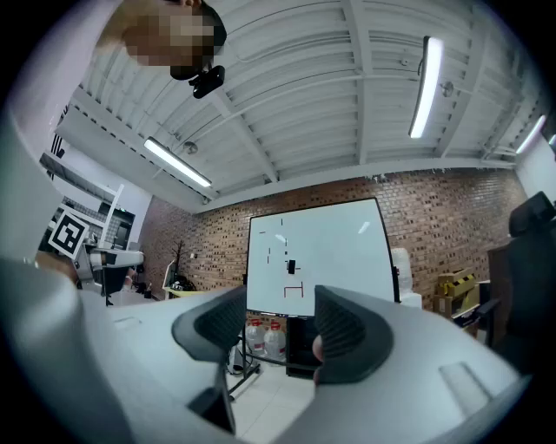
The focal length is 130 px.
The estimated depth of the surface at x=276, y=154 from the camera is 2.05 m.
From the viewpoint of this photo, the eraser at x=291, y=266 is 1.03 m away.
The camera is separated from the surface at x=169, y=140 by 1.52 m.
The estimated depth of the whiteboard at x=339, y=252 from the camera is 0.93 m.
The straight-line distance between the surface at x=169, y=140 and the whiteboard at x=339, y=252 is 2.72 m.
